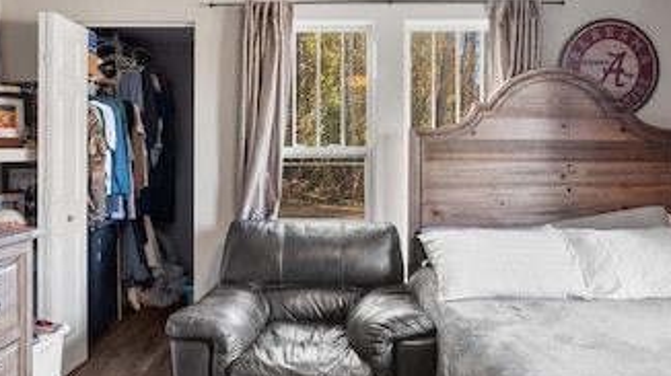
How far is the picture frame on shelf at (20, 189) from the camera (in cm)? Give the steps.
Endpoints: (29, 162), (29, 225)
Physical span ≈ 38.4 cm
Span in the image = 225 − 162 = 63 px
Focal length ≈ 560 px
Depth = focal length × physical span / span in the image = 560 × 38.4 / 63 = 341.3 cm
